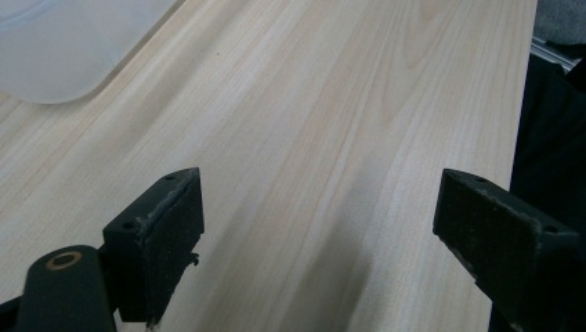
How far is it from the surface at 260,17 over to the tray at pixel 61,47?
9.9 cm
How far is it from the surface at 422,177 over to the surface at 365,197?
3.1 cm
How far is it from the surface at 554,129 over to the surface at 119,199?
33.3 cm
How far is it from the surface at 274,91 over to the surface at 391,51?
7.5 cm
Work out how far the surface at 119,199 is from the camera's viewpoint.
12.2 cm
Which of the two, the tray at pixel 61,47 or the surface at 422,177, is further from the camera?
the surface at 422,177
the depth at the surface at 391,51?
17.2 cm
How far is the surface at 554,129 from where the picture was taken?
26.0 cm
